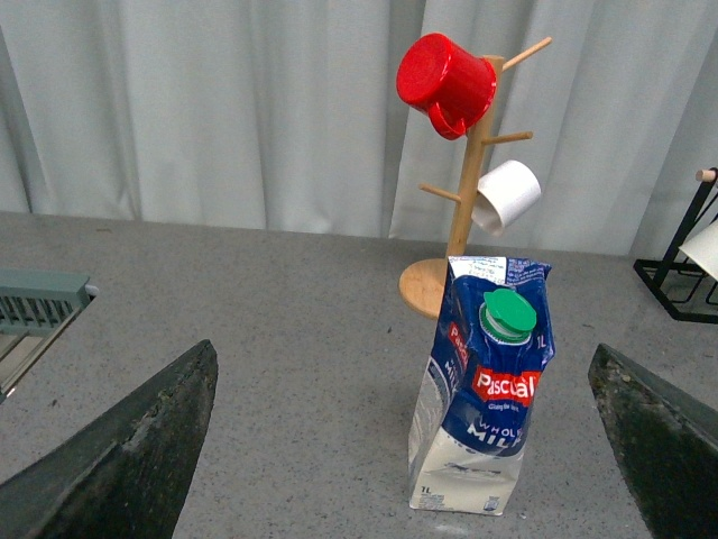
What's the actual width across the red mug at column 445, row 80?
93 millimeters

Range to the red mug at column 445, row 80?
391 millimeters

